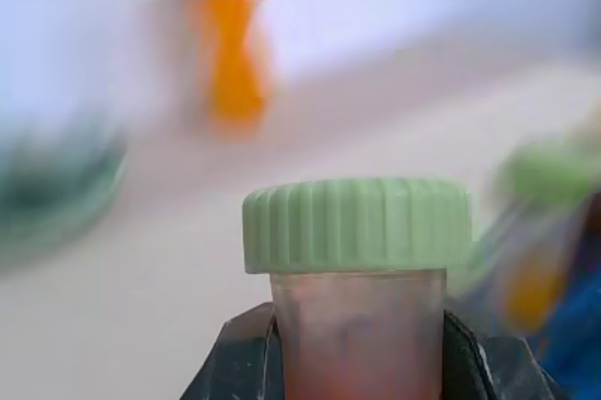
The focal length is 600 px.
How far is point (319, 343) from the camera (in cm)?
8.2
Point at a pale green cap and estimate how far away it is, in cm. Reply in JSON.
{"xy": [361, 223], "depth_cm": 7.5}
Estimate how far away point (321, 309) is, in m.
0.081
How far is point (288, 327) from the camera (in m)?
0.085
